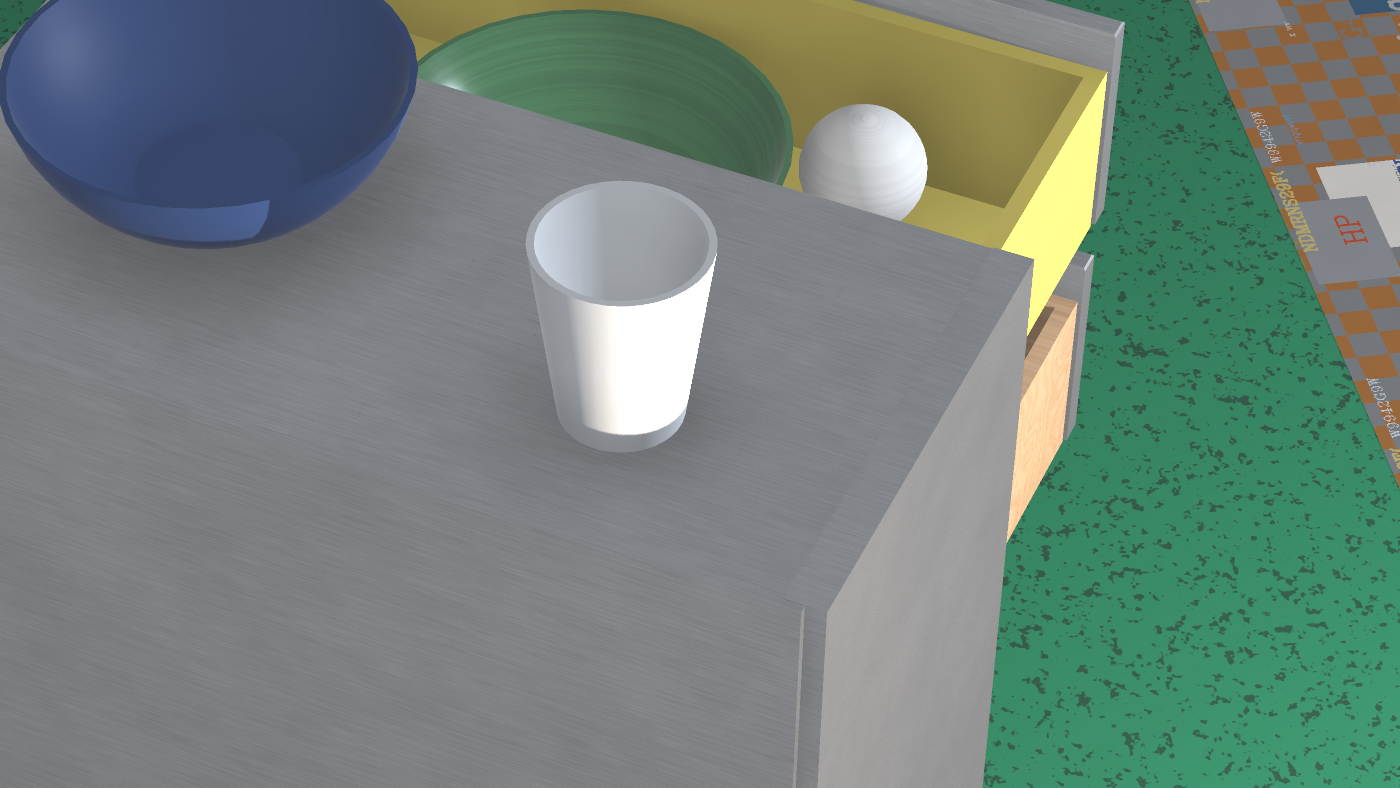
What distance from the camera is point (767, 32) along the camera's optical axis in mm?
1743

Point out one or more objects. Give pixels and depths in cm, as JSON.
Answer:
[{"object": "ball", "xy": [865, 161], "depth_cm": 169.7}, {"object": "cup", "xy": [621, 345], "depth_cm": 140.6}]

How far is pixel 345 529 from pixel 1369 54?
2.565 metres

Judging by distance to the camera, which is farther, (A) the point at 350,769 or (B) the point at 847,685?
(A) the point at 350,769

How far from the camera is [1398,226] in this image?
3.687 meters

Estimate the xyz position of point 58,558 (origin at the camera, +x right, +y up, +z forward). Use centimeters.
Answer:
(-25.6, -6.6, 156.0)

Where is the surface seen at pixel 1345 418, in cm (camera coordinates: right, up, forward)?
(37.0, -1.4, 224.0)

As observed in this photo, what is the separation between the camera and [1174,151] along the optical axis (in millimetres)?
2414

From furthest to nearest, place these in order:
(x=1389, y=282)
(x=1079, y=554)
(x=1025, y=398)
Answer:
(x=1389, y=282)
(x=1079, y=554)
(x=1025, y=398)

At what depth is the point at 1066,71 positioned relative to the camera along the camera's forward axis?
66.42 inches

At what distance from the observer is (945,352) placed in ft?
4.907

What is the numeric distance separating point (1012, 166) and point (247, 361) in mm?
406

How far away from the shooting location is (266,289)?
4.976 ft

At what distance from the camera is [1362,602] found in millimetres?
2134

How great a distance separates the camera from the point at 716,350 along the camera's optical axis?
1.495 metres

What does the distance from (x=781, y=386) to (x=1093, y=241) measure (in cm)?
89.8

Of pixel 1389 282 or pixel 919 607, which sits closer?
pixel 919 607

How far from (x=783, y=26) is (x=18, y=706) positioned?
44.8 centimetres
